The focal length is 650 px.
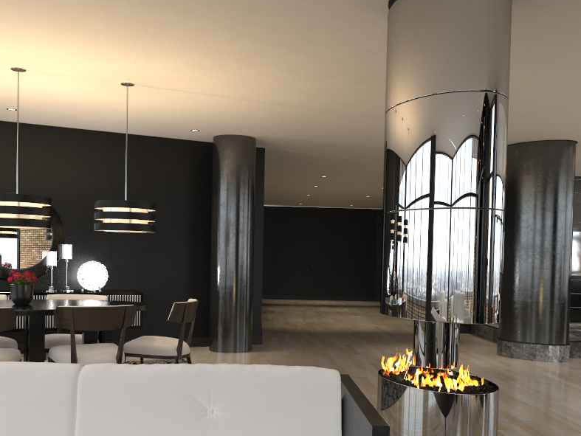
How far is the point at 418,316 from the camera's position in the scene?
3.43 metres

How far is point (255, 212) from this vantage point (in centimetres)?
905

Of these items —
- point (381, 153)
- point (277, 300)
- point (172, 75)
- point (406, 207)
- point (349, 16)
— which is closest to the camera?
point (406, 207)

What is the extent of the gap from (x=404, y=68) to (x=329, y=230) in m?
15.6

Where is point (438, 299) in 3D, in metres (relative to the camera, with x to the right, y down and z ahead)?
(0.77, 0.42, 3.36)

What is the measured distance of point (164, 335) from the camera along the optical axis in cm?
842

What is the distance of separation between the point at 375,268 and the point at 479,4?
16106mm

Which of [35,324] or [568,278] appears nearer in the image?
[35,324]

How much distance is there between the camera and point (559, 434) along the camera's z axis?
448 centimetres

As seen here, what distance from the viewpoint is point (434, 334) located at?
11.8ft

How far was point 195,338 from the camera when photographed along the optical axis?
8572mm

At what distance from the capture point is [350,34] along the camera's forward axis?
14.9ft

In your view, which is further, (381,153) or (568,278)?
(381,153)

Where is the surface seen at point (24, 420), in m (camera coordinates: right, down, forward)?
(-0.94, 0.72, 2.25)

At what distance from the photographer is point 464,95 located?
338 centimetres

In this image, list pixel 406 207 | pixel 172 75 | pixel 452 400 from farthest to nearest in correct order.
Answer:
pixel 172 75 > pixel 406 207 > pixel 452 400

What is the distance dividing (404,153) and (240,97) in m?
3.09

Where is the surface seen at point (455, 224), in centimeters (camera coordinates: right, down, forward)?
(84, 4, 334)

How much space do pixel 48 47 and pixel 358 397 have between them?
13.1 ft

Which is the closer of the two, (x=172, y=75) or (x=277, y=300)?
(x=172, y=75)

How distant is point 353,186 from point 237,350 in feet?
20.6

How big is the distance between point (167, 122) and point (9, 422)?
18.7 ft

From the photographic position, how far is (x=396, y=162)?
3682 millimetres
